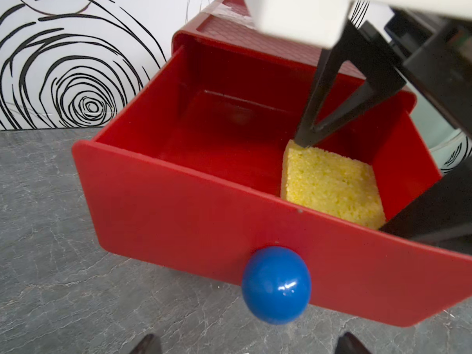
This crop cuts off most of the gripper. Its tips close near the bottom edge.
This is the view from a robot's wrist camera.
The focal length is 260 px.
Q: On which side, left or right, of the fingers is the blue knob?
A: Right.
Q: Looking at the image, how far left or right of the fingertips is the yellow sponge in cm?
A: Right 5.8 cm.
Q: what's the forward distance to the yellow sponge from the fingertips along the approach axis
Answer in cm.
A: 11.2 cm.
